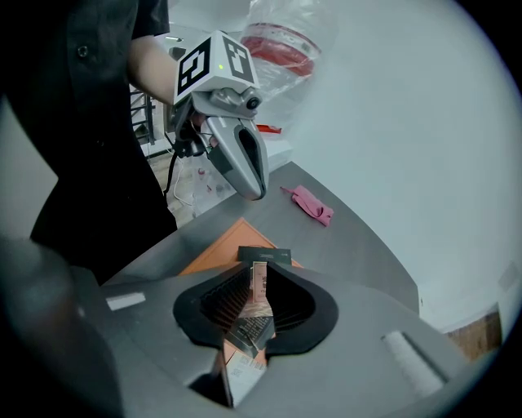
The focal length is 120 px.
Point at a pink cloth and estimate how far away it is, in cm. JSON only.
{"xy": [303, 197], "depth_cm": 38.0}
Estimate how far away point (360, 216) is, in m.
0.497
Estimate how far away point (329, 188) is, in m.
0.534
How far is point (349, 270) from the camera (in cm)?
28.9
